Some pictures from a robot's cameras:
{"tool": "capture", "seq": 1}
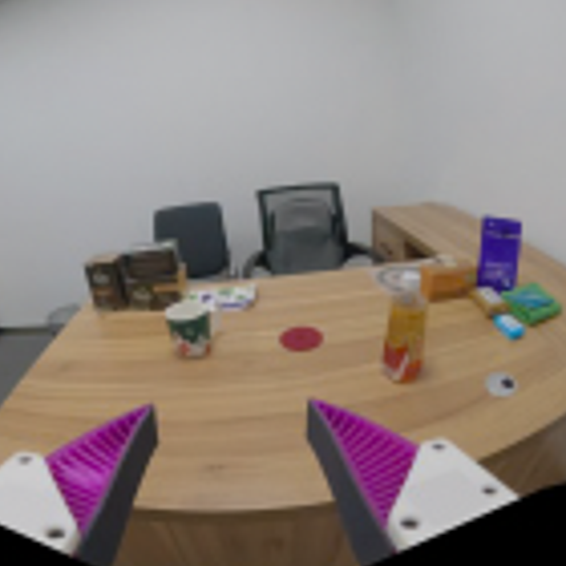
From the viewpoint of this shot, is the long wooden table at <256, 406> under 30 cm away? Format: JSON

{"result": false}

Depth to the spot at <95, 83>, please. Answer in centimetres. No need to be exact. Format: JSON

{"result_cm": 159}

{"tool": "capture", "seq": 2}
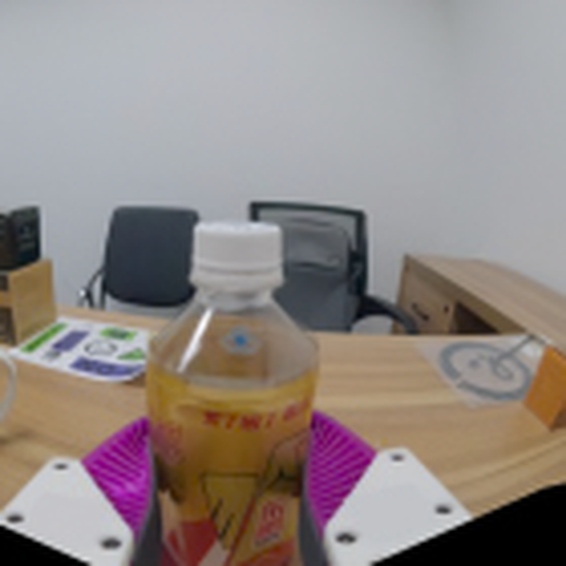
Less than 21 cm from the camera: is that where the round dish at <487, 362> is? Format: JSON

{"result": false}

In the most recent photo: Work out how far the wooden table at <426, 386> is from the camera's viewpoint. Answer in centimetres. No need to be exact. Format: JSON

{"result_cm": 38}

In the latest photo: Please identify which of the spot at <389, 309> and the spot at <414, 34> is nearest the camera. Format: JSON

{"result": "spot at <389, 309>"}

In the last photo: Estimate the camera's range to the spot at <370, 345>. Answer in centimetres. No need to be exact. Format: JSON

{"result_cm": 49}

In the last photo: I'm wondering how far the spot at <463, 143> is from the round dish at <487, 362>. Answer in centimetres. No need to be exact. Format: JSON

{"result_cm": 145}

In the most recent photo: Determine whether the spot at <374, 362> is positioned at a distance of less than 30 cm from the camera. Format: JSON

{"result": false}

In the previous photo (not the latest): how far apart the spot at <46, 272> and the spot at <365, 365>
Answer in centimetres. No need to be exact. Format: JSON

{"result_cm": 220}

